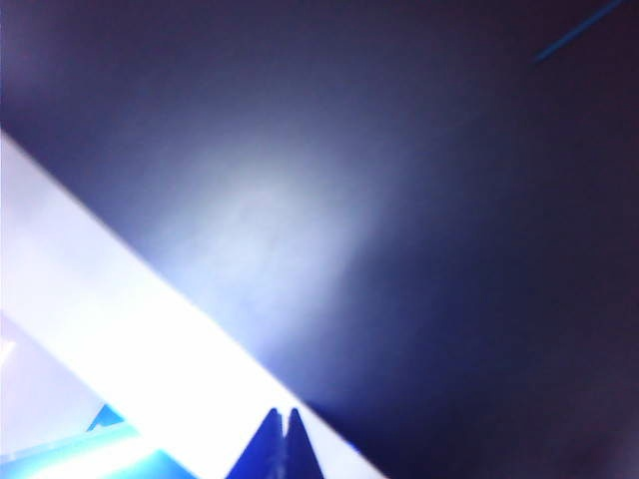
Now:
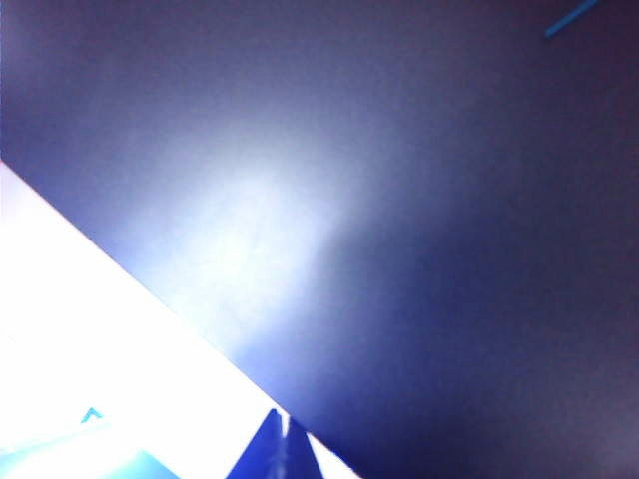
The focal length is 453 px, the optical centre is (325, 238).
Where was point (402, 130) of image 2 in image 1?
[420, 130]
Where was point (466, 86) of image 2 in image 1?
[484, 87]
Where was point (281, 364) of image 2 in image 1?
[299, 358]
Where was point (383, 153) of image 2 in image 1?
[401, 152]
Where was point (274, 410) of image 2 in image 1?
on the gripper
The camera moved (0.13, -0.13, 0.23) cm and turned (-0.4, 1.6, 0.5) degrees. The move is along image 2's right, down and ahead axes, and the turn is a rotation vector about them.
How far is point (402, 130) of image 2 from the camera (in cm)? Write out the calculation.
Match in image 1: (420, 130)
Lens distortion: small
Without the rotation = (420, 130) rotated by (0.4, -1.6, -0.5) degrees = (406, 126)
Shift in x = 406 - 402 = 4 px, too small to triangulate
Depth by eye ~ 9.1 cm
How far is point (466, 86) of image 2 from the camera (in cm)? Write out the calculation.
Match in image 1: (484, 87)
Lens distortion: small
Without the rotation = (484, 87) rotated by (0.4, -1.6, -0.5) degrees = (469, 84)
Shift in x = 469 - 466 = 3 px, too small to triangulate
Depth by eye ~ 8.9 cm
